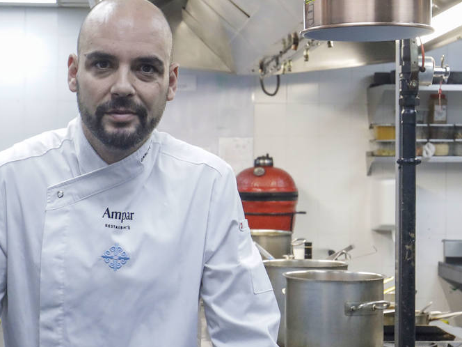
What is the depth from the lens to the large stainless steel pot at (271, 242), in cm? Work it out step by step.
Edges: (251, 236), (292, 236)
Real span across the view ~ 19.7 cm
Span in the image = 292 - 251 = 41 px
Focal length ~ 890 px
Distance = focal length * real span / span in the image = 890 * 19.7 / 41 = 427.6 cm
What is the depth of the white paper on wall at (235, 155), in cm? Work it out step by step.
Edges: (217, 152), (253, 152)
Real span across the view ~ 25.8 cm
Span in the image = 253 - 217 = 36 px
Distance = focal length * real span / span in the image = 890 * 25.8 / 36 = 637.8 cm
